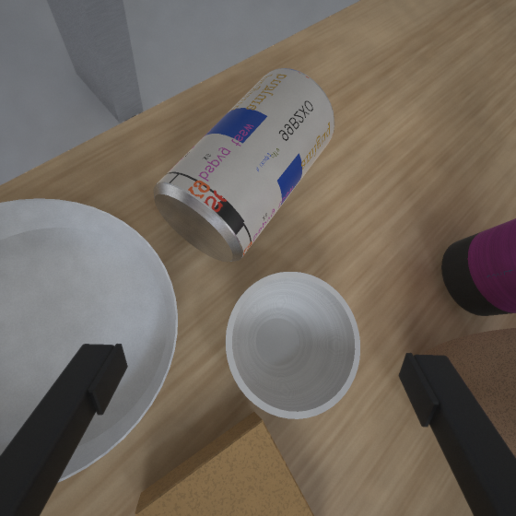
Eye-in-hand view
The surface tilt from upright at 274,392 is 30°.
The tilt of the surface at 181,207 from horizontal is 89°.
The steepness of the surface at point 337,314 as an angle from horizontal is 74°.
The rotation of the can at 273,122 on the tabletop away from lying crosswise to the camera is 55°.
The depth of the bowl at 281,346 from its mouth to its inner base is 36 mm.
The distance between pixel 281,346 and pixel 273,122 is 143 mm.
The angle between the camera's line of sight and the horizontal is 69°.
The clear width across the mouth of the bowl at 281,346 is 73 mm.
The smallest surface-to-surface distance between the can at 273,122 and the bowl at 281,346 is 18 mm.
